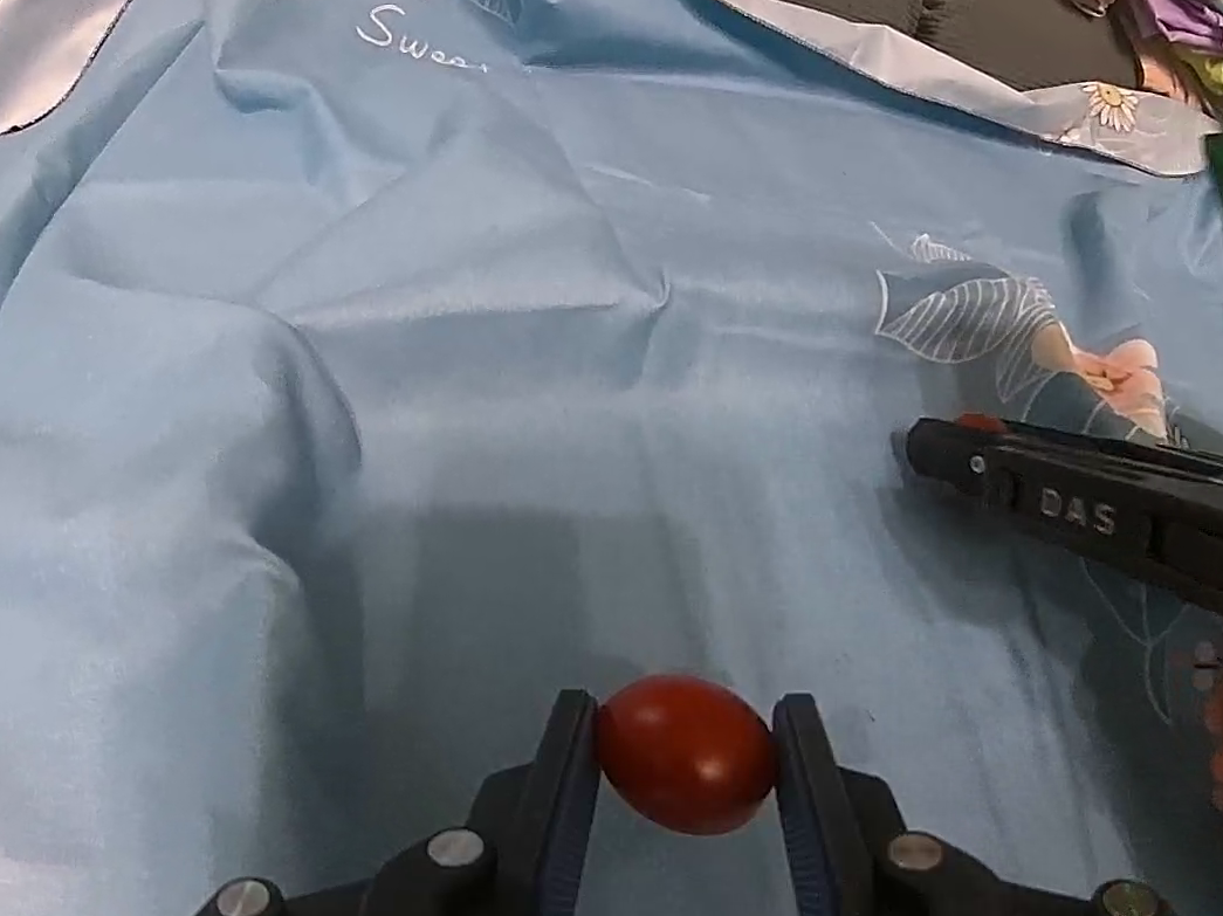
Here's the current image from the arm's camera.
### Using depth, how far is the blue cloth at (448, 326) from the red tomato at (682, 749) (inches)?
About 5.1 inches

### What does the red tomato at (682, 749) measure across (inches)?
About 1.2 inches

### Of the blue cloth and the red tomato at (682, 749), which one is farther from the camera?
The blue cloth

